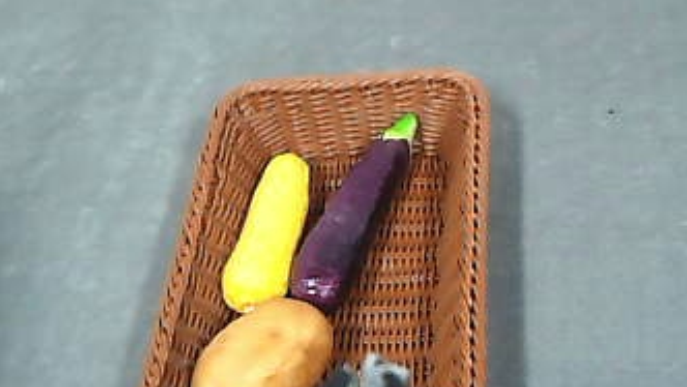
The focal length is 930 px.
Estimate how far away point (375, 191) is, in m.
0.610
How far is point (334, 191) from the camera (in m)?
0.660
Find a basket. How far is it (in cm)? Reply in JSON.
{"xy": [460, 232], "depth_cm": 57.0}
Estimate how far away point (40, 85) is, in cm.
79.4
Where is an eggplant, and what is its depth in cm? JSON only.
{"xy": [352, 224], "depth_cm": 59.0}
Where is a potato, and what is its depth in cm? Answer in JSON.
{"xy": [259, 365], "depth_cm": 51.6}
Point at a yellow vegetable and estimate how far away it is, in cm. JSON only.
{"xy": [263, 232], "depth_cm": 58.8}
